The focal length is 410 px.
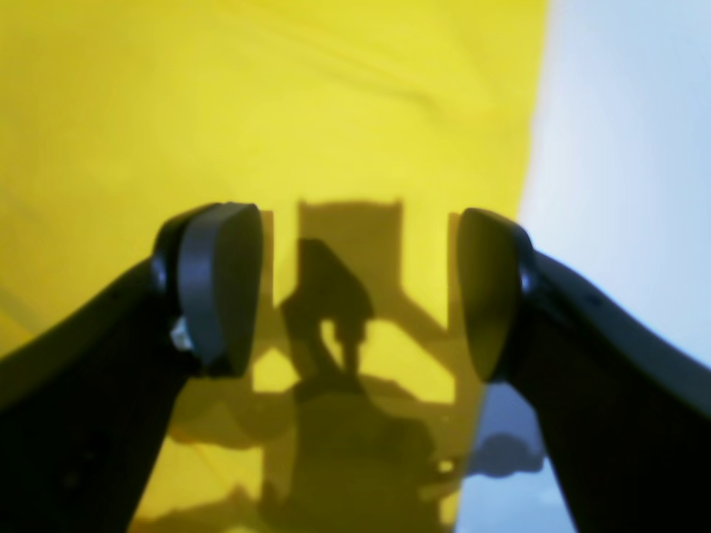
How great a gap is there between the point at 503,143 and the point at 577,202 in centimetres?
3.1

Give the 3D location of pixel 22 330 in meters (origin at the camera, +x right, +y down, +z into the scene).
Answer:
(-0.132, 0.025, 0.159)

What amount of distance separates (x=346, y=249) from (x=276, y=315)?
1.39 inches

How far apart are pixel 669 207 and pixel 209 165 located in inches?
5.99

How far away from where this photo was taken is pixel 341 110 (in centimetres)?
13.5

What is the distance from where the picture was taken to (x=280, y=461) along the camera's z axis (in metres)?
0.153

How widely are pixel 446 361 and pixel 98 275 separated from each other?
0.433 feet

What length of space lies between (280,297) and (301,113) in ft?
0.210

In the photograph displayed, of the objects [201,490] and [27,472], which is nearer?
[27,472]

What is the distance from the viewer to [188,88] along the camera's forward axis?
0.140 meters

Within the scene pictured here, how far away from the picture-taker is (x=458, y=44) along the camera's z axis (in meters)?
0.129

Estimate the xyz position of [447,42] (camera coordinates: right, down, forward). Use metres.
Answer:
(0.029, -0.071, 0.129)

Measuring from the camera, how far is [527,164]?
0.131 metres

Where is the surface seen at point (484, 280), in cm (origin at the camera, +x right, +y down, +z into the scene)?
(3.0, 0.3, 9.3)

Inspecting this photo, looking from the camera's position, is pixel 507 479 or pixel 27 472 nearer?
pixel 27 472

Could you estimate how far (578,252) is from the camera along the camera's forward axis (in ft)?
0.434

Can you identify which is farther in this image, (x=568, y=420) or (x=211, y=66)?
(x=211, y=66)

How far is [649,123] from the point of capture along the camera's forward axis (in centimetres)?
12.5

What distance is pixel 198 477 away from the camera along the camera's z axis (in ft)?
0.516

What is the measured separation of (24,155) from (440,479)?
195 mm

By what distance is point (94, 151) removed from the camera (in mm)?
147
